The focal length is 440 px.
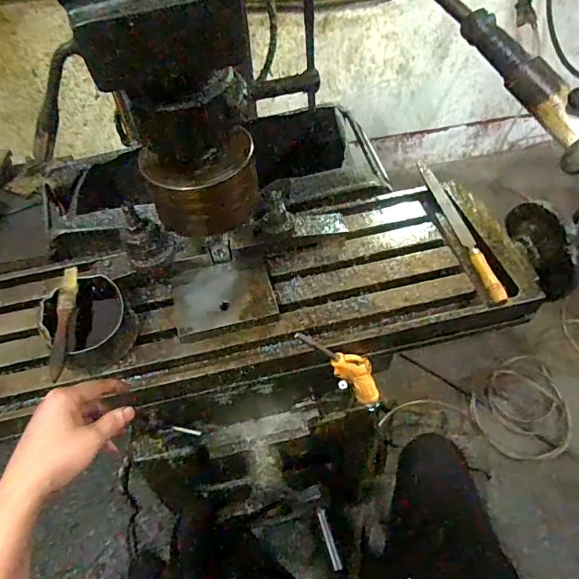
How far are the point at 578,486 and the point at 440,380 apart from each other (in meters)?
0.44

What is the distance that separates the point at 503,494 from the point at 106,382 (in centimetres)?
121.0

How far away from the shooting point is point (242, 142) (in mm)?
501

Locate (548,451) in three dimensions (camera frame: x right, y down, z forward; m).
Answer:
(0.751, 0.470, 1.339)

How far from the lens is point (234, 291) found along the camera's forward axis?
0.56 metres

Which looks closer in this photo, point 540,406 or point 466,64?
point 540,406

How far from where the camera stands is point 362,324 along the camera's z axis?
57.6 centimetres

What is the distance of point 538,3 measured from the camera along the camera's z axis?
1.51m

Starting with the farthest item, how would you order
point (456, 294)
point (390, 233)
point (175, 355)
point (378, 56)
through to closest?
1. point (378, 56)
2. point (390, 233)
3. point (456, 294)
4. point (175, 355)

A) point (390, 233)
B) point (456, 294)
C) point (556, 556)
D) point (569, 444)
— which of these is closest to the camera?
point (456, 294)

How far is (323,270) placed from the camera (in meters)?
0.61

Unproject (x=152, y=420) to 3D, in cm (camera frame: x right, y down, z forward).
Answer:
(-17.7, 16.9, 55.7)

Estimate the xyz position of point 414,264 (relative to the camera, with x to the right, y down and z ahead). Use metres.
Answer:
(0.170, -0.035, 0.615)

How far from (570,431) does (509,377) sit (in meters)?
0.21

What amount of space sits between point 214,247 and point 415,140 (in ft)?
5.37

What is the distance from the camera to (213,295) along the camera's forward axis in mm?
559

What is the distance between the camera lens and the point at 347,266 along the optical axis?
61.7 centimetres

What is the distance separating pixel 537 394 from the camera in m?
1.41

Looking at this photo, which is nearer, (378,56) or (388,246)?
(388,246)

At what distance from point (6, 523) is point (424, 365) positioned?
4.236ft

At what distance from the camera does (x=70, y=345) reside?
0.50 metres

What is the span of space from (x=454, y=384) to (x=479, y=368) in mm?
101

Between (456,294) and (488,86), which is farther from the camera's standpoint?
(488,86)
